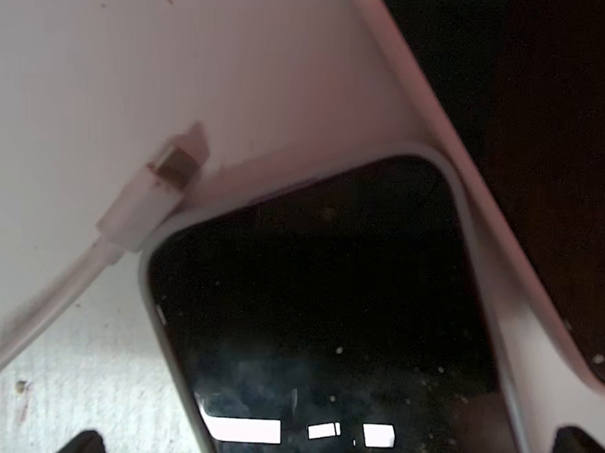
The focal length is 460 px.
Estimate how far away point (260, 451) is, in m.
0.116
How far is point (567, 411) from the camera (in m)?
0.128
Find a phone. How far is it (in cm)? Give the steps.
Location: (337, 360)
Edge pixels: (202, 447), (506, 367)
Apparent size = √((506 - 202)² + (447 - 367)²) = 314 px
Physical size ≈ 7.9 cm
Depth = focal length × physical size / apparent size = 460 × 7.9 / 314 = 11.6 cm
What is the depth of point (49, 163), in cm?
11.0
